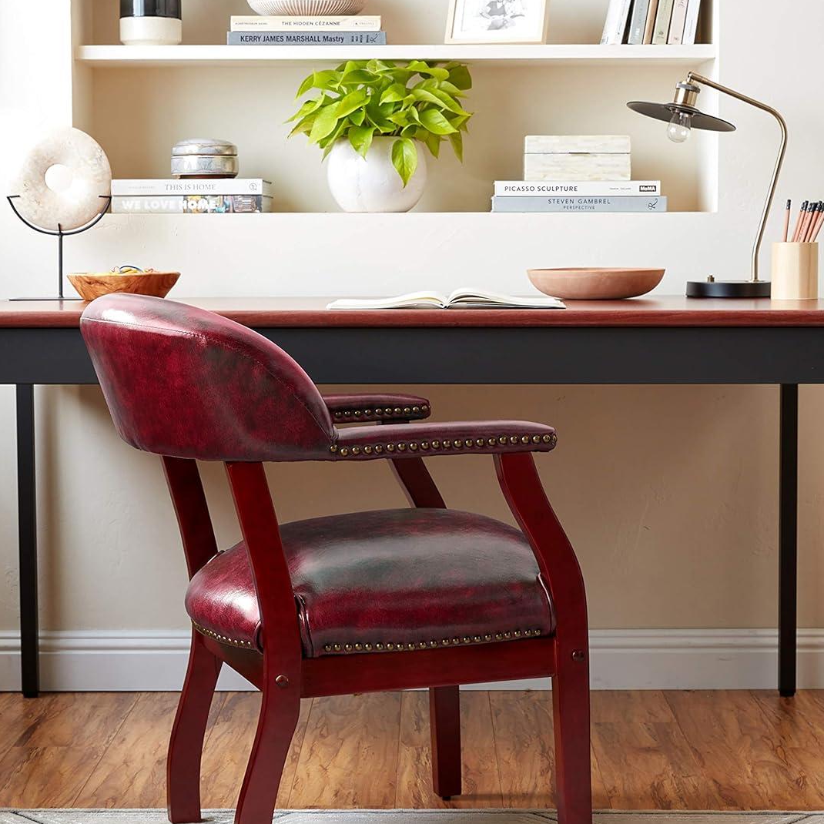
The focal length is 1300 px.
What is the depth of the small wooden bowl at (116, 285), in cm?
227.5
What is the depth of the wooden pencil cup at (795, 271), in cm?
236.5
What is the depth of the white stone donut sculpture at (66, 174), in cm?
246.7
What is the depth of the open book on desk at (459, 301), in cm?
213.1
